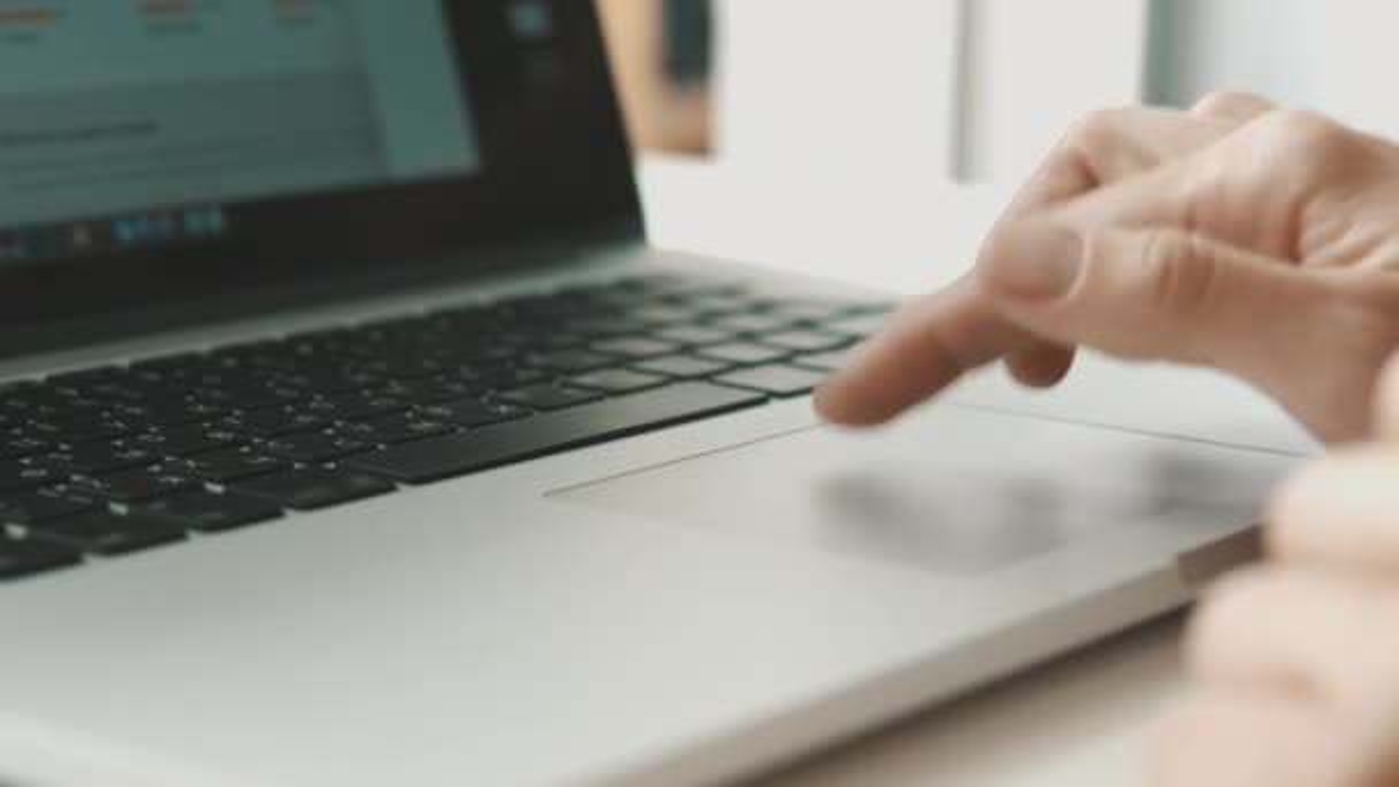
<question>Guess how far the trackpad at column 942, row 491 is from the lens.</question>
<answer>48.7 cm.</answer>
